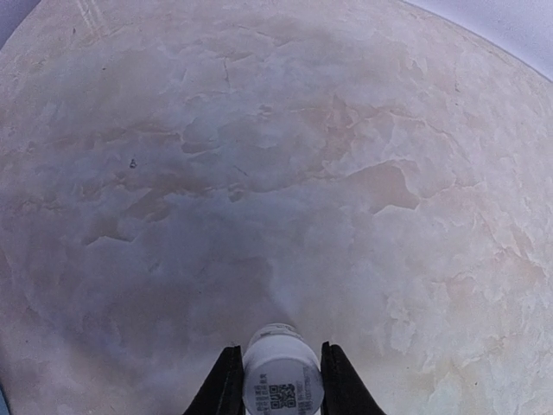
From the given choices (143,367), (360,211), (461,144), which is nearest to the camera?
(143,367)

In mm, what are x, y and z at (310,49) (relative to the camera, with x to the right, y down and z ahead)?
(22, -106, 185)

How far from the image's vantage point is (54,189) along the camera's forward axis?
0.463 feet

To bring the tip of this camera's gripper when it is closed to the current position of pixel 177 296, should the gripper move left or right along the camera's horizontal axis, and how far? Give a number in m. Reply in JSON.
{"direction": "left", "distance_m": 0.048}

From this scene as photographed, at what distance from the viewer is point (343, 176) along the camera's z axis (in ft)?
0.520

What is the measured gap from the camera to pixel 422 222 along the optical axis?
0.155 m

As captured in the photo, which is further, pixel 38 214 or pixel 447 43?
pixel 447 43

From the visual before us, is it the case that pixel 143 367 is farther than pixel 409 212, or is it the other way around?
pixel 409 212

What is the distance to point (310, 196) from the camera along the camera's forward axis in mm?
154

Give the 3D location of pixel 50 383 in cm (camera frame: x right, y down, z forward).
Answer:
(-11.9, 9.2, 11.0)

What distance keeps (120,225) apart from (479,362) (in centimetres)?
21.3

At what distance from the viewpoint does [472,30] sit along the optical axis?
0.818 feet

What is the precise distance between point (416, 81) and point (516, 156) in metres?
0.097

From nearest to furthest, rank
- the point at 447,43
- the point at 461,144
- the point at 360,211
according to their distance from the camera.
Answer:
the point at 360,211 → the point at 461,144 → the point at 447,43

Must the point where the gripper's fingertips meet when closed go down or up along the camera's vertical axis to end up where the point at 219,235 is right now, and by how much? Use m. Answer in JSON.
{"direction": "up", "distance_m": 0.038}

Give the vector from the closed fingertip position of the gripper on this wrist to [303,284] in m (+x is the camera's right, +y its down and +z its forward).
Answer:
(0.011, -0.015, 0.046)

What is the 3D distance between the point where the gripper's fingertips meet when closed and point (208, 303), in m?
0.052

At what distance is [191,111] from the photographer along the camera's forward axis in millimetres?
162

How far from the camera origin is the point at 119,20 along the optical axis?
0.599 ft

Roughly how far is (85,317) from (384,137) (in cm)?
19.0

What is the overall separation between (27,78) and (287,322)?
9.77 inches

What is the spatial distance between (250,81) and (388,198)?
104mm

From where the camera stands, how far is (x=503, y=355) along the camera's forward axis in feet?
0.447

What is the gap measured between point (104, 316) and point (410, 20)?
0.994ft

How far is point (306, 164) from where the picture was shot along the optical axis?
0.159 metres

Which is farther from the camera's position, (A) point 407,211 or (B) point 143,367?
(A) point 407,211

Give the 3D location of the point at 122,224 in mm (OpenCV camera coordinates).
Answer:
(-78, 8, 140)
